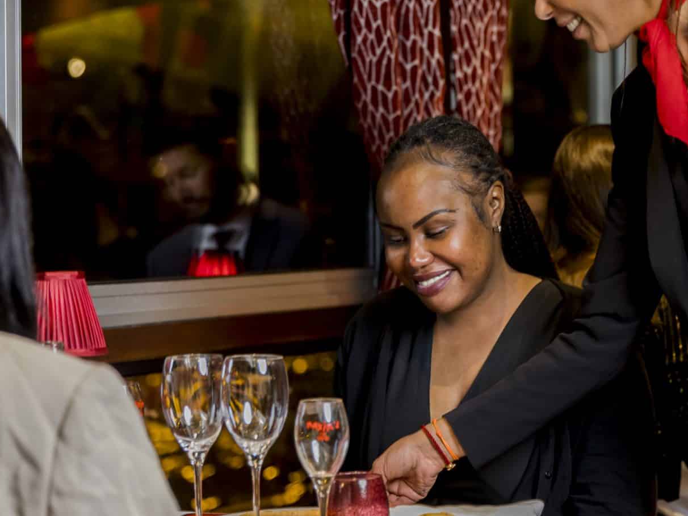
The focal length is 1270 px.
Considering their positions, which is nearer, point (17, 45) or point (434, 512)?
point (434, 512)

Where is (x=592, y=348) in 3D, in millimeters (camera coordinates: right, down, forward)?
(410, 149, 2081)

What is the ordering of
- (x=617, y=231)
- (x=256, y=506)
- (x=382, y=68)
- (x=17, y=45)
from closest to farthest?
(x=256, y=506)
(x=617, y=231)
(x=17, y=45)
(x=382, y=68)

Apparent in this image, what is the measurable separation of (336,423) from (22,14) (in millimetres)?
1908

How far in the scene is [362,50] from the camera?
3.62m

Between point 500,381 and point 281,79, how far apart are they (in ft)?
7.93

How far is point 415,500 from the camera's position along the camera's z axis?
79.9 inches

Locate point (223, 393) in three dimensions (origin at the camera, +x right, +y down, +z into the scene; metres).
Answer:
(-0.16, 0.18, 1.70)

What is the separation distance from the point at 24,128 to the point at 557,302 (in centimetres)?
178

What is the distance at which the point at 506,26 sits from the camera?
13.5 feet

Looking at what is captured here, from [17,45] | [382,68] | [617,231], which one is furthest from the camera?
[382,68]

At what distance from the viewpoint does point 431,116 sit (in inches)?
146

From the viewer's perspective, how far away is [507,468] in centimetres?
215

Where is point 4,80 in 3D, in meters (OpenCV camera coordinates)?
(-0.77, -0.40, 2.92)

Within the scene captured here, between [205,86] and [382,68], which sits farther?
[205,86]

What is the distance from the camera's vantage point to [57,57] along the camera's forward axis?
3754 millimetres

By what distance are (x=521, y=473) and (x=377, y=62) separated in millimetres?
1753

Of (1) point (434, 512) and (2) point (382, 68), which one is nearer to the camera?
(1) point (434, 512)

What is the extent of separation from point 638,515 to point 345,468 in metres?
0.59

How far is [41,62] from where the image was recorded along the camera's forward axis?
3.63 metres

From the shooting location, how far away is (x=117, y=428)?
1018 mm

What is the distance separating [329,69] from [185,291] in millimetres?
1052

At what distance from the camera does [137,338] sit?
3.40 m
